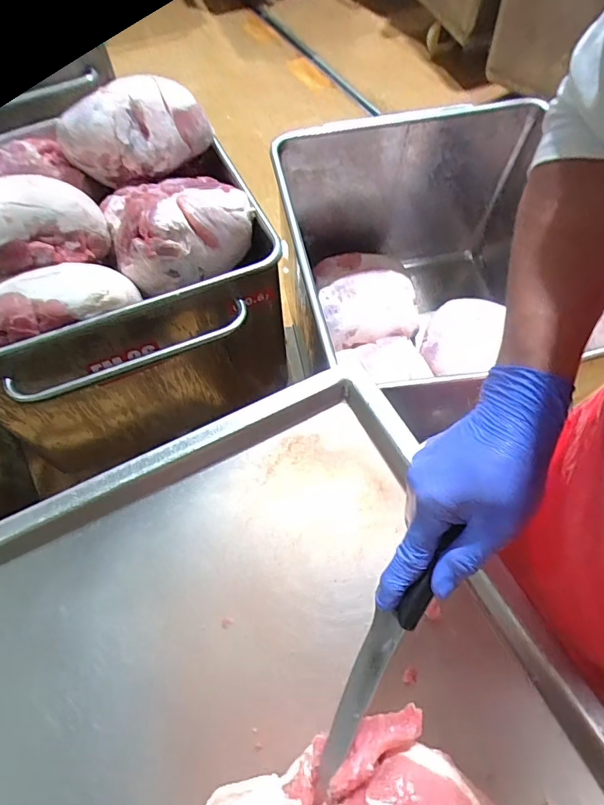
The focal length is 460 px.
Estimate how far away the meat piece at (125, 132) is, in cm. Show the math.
Opposite edges: (75, 167), (191, 93)
Physical size ≈ 28.5 cm
Size in the image = √((191 - 75)² + (167 - 93)²) = 138 px
Depth = focal length × physical size / size in the image = 460 × 28.5 / 138 = 95.0 cm
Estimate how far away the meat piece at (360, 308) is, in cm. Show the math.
Opposite edges: (320, 306), (413, 289)
Physical size ≈ 26.8 cm
Size in the image = √((413 - 320)² + (306 - 289)²) = 95 px
Depth = focal length × physical size / size in the image = 460 × 26.8 / 95 = 129.8 cm
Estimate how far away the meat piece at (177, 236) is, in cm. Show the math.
Opposite edges: (113, 251), (254, 212)
Physical size ≈ 29.0 cm
Size in the image = √((254 - 113)² + (251 - 212)²) = 146 px
Depth = focal length × physical size / size in the image = 460 × 29.0 / 146 = 91.4 cm
